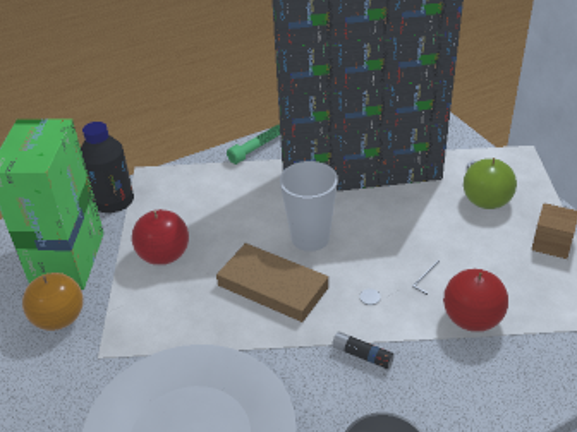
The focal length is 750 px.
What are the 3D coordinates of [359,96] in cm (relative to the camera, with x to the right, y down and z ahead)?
(8.7, -14.6, 91.8)

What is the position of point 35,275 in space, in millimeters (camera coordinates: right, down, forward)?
(-297, 69, 887)

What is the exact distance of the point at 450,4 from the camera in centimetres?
85.0

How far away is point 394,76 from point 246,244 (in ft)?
0.888

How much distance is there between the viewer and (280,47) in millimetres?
860

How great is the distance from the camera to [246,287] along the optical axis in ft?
2.835

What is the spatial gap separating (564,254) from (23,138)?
25.16 inches

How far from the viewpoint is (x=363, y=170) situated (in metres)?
0.996

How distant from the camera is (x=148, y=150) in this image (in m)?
2.698

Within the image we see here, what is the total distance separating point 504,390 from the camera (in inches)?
30.35

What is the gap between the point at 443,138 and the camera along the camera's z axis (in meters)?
0.976

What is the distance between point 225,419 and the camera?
75.5 cm

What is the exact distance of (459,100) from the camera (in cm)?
285.2

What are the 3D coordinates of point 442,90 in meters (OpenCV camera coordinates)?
(0.190, -0.156, 0.926)
